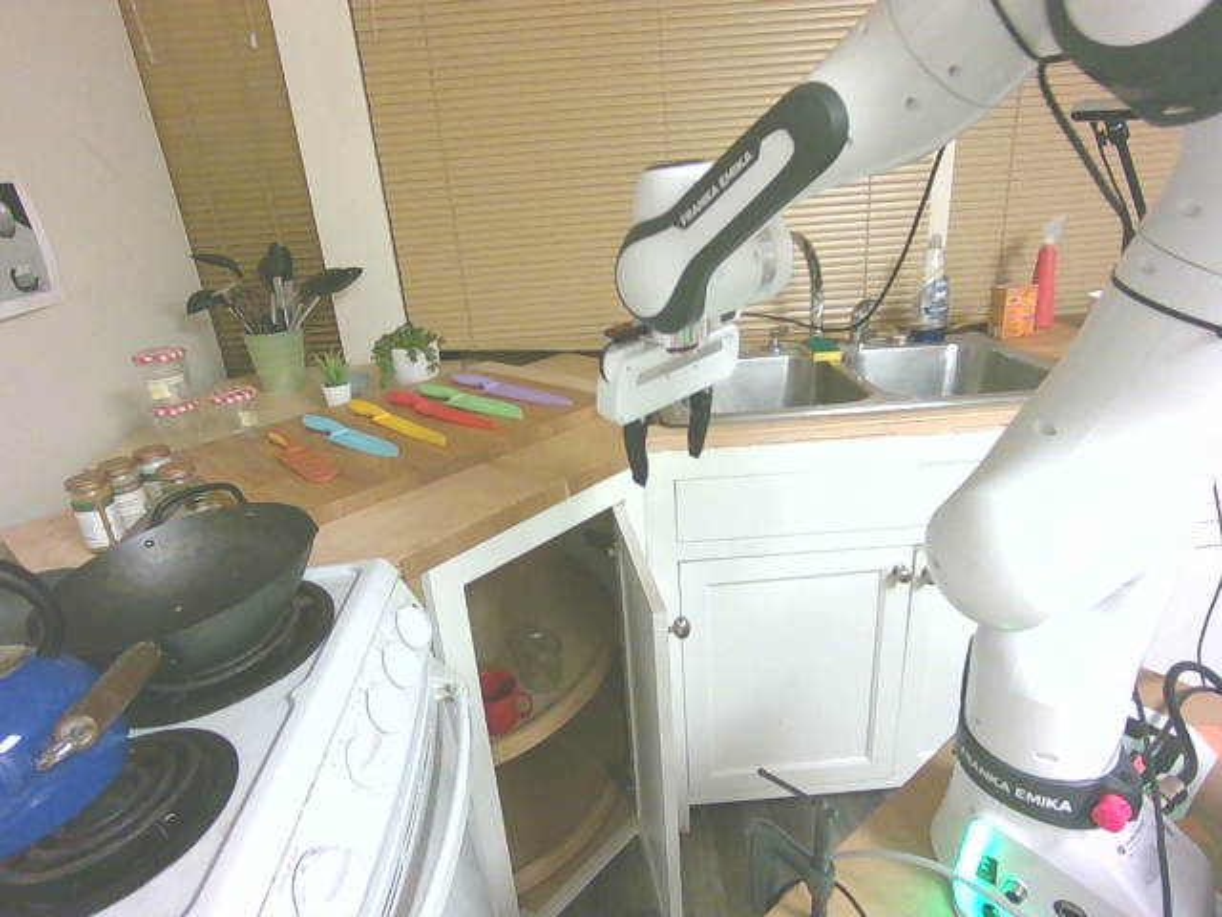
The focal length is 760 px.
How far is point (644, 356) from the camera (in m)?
0.81
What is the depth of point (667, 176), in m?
0.73
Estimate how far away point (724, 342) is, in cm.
89.1
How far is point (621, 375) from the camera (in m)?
0.80
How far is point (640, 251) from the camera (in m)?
0.66
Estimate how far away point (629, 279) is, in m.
0.67
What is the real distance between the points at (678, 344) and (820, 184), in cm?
27.8
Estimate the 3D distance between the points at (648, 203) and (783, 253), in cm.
14.4
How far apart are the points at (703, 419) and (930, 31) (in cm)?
51.2
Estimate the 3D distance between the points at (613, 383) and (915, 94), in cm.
39.2
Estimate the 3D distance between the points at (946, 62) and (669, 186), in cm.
29.9
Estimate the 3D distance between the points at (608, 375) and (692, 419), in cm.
17.1
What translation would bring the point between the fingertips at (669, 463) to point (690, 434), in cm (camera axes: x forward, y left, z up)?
1.2, -2.7, 3.6
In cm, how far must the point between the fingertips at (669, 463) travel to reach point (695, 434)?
4.9
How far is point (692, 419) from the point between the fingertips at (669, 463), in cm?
6.1
